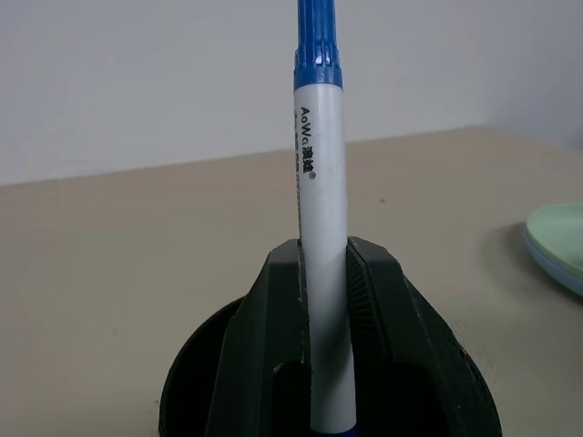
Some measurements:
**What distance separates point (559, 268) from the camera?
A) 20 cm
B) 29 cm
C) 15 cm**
B

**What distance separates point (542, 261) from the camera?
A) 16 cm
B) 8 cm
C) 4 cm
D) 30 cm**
D

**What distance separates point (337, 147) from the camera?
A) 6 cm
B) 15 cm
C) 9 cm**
C

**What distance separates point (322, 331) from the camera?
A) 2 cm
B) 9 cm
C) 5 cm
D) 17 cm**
B

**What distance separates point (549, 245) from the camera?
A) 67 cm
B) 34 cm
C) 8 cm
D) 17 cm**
B

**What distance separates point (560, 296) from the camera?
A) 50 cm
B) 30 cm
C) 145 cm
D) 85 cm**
B

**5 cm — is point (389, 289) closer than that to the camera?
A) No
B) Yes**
A

